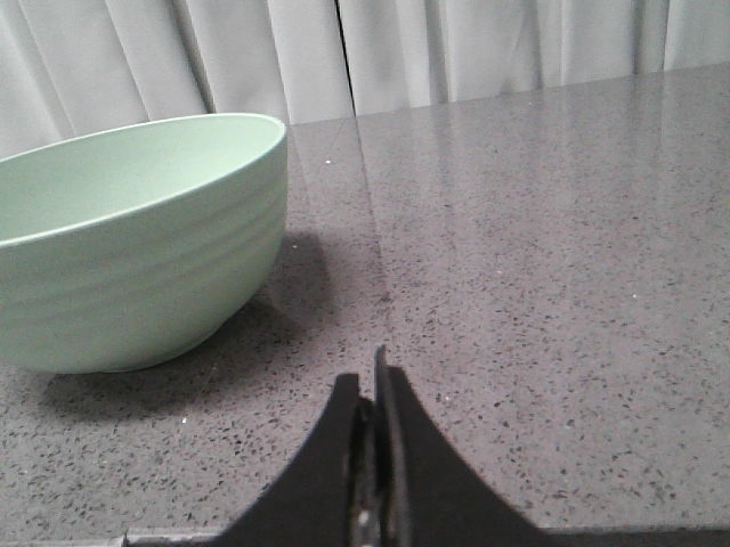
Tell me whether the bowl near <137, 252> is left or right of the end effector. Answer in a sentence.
From the hand's current position, the bowl near <137, 252> is to the left.

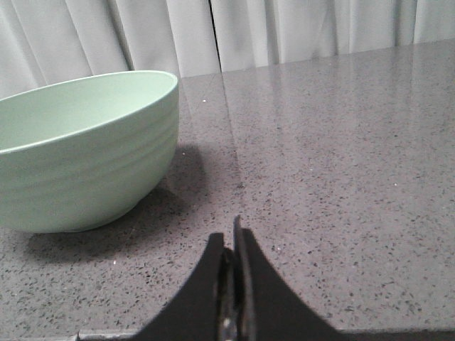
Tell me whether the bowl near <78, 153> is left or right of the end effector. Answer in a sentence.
From the hand's current position, the bowl near <78, 153> is to the left.

